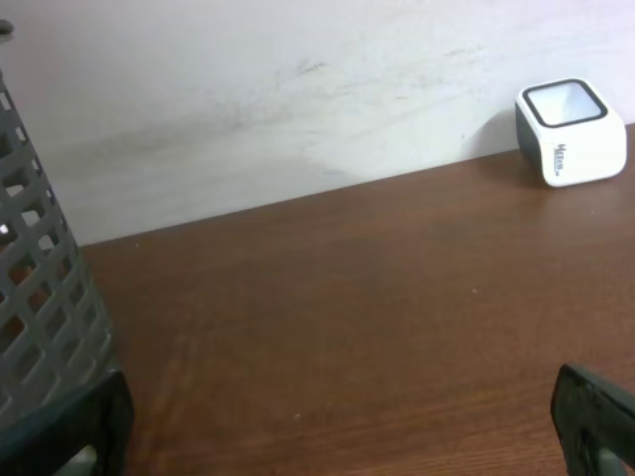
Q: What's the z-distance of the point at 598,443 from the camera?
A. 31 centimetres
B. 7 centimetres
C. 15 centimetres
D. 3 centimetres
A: B
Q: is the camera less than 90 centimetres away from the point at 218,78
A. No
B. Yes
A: B
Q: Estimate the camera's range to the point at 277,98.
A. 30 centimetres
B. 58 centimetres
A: B
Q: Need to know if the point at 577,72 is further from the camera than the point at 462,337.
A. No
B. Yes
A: B
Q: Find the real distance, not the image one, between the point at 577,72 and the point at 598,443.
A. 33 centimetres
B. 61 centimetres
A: B
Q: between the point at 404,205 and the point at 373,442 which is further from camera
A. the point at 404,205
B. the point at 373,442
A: A
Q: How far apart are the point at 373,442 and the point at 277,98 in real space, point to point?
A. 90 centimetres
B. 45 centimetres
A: B
